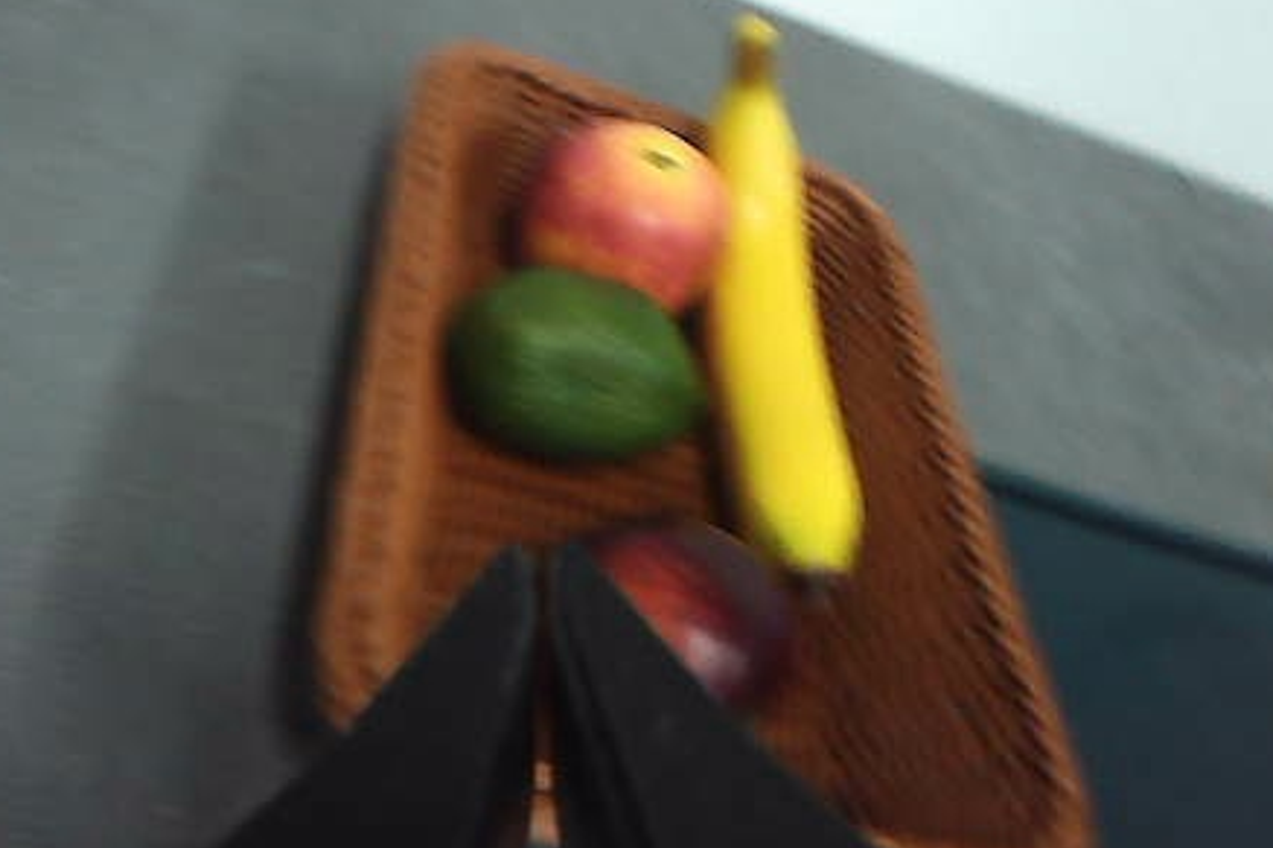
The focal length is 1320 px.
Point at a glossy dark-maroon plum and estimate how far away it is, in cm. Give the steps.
Pixel: (697, 604)
Endpoints: (649, 529), (774, 675)
Size in the image = √((774 - 649)² + (675 - 529)²) = 192 px
Actual size ≈ 4.6 cm
Distance = focal length · actual size / size in the image = 1320 · 4.6 / 192 = 31.6 cm
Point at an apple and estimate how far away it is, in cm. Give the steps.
Pixel: (624, 211)
Endpoints: (540, 173), (721, 238)
Size in the image = √((721 - 540)² + (238 - 173)²) = 192 px
Actual size ≈ 6.3 cm
Distance = focal length · actual size / size in the image = 1320 · 6.3 / 192 = 43.3 cm
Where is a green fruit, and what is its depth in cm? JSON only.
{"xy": [578, 368], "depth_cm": 37.9}
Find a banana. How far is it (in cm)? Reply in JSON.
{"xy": [782, 330], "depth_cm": 43.4}
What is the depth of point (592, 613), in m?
0.105
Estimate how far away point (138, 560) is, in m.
0.341
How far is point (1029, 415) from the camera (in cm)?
56.8
